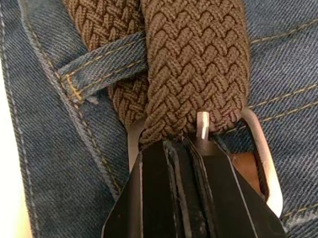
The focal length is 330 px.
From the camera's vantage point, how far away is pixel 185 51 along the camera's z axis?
9.3 cm

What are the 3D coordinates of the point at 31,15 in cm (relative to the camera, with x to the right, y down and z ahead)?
(-5.0, -4.0, 12.8)

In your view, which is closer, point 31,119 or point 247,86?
point 247,86

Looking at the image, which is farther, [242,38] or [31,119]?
[31,119]

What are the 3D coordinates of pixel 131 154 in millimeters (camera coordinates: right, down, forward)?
(-8, 10, 95)

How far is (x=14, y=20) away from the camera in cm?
13.5

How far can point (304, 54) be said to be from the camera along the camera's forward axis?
117mm

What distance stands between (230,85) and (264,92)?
23mm

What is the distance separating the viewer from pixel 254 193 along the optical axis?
0.067m

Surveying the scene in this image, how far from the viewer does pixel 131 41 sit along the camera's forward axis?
10.6cm

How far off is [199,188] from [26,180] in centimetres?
6.9

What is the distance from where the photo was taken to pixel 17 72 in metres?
0.128

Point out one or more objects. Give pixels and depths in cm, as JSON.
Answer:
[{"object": "buckle", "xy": [261, 156], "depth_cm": 8.9}]

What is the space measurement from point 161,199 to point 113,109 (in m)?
0.053

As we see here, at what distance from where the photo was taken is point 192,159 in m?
0.078

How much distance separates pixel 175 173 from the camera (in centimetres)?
7.3
